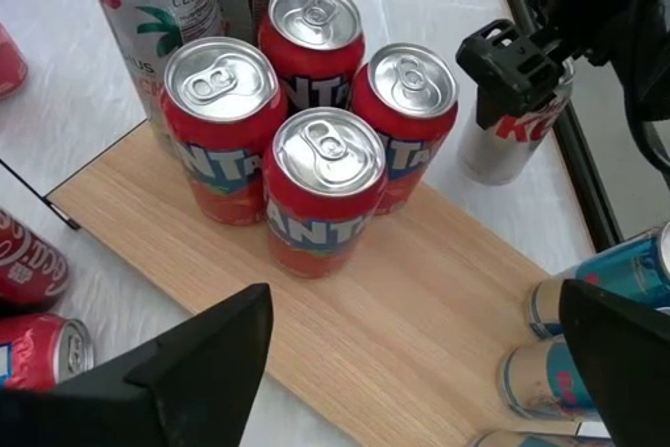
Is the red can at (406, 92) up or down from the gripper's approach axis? up
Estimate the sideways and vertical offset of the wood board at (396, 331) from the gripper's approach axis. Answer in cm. 0.7 cm to the right, 12.0 cm down
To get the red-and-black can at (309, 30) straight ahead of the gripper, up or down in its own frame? up
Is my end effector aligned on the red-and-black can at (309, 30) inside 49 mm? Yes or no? no
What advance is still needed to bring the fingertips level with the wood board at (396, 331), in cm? 17.5 cm
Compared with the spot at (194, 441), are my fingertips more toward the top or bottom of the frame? top
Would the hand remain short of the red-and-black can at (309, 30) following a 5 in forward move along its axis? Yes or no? yes
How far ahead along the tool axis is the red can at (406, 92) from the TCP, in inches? 6.3 in
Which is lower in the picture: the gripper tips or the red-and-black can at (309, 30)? the gripper tips
